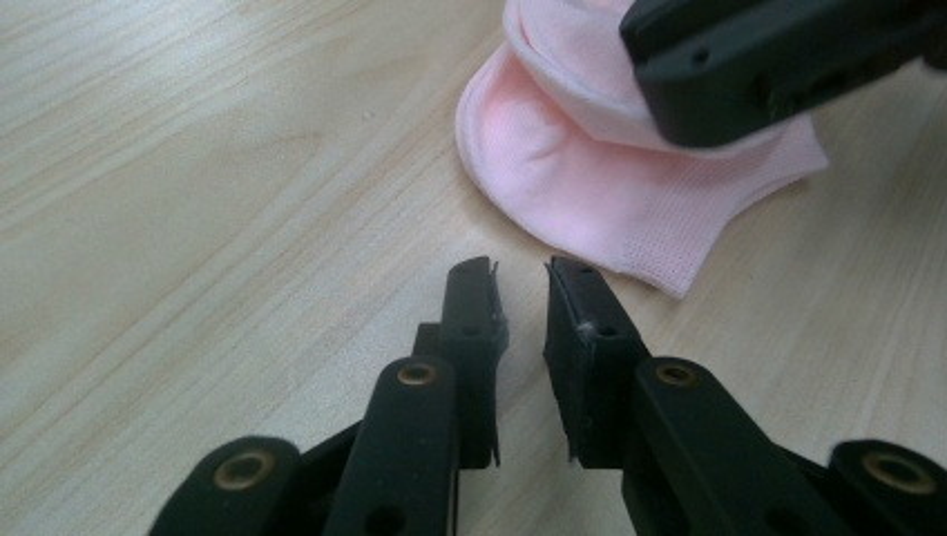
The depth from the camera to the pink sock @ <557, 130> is 0.13 meters.
